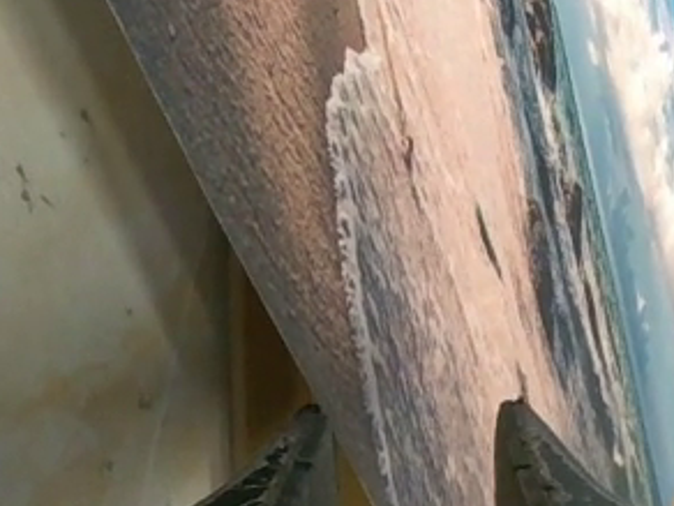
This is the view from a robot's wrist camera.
Check whether the distance from the camera to pixel (515, 317) exceeds 0.08m. True or false? -> True
What's the distance from my viewpoint to pixel (70, 151)? Reply in plain English. -> Approximately 0.13m.
Is pixel (435, 423) farther from the camera than pixel (61, 417), or is it the other way around? Reply in plain English. -> It's pixel (435, 423).
Work out how far pixel (301, 467) is from the camera's viewpoint. Reply in plain English. -> 0.11m from the camera.
Depth reading at pixel (195, 479)? Reply in plain English. -> It's about 0.15m away.
